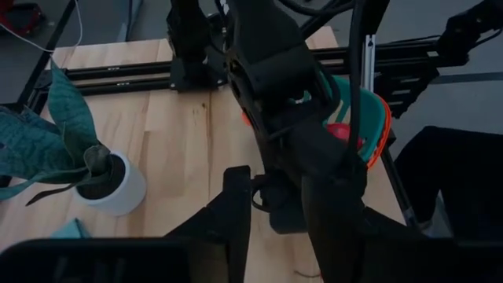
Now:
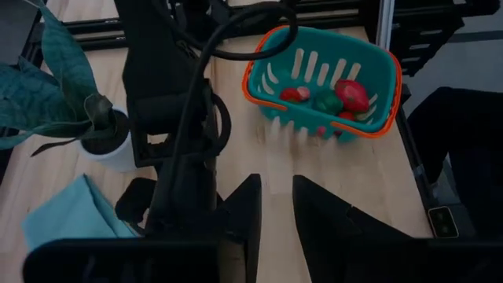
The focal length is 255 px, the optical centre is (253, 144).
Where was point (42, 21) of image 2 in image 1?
[47, 69]
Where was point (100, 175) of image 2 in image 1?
[93, 220]
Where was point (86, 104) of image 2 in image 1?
[85, 155]
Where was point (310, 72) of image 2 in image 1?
hidden
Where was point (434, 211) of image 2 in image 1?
hidden
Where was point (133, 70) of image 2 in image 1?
moved
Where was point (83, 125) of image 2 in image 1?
[80, 172]
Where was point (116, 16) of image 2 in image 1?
[119, 63]
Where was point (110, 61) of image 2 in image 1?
[110, 105]
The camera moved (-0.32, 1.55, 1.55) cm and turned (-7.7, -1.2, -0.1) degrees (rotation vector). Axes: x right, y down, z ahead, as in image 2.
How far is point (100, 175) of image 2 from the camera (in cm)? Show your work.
Match in image 1: (93, 220)
Lens distortion: small
With the camera's turn undone = (93, 220) rotated by (7.7, 1.2, 0.1) degrees = (105, 183)
Shift in y = 183 - 175 = 8 px, too small to triangulate
Estimated depth ≈ 45.3 cm
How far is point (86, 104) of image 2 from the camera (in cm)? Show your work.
Match in image 1: (85, 155)
Lens distortion: small
With the camera's turn undone = (85, 155) rotated by (7.7, 1.2, 0.1) degrees = (92, 120)
Shift in y = 120 - 104 = 16 px
Pixels from centre = 120 - 144 = -24 px
Depth = (focal length × move down - pixels from centre × move ahead) / shift = (255 × 1.55 - (-24) × 1.55) / 16 = (395.25 - (-37.2)) / 16 = 432.45 / 16 = 27.0 cm
